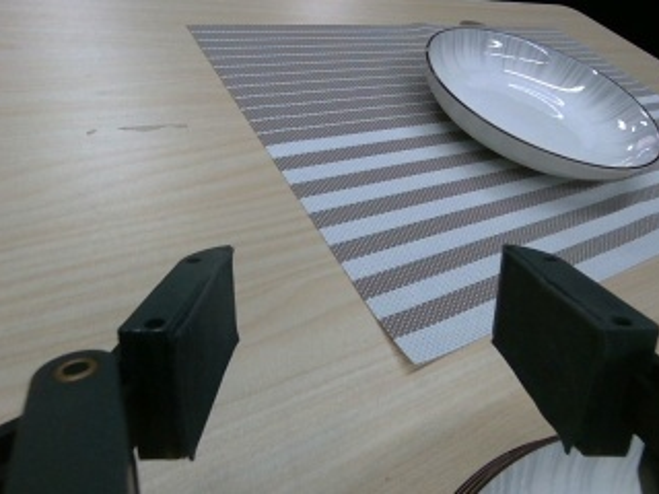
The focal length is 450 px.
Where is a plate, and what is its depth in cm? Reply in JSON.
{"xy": [544, 110], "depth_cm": 37.1}
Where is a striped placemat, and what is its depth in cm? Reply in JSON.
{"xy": [417, 200], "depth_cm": 25.9}
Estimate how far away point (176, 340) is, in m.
0.068
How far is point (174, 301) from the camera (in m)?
0.076
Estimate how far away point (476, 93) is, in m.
0.359
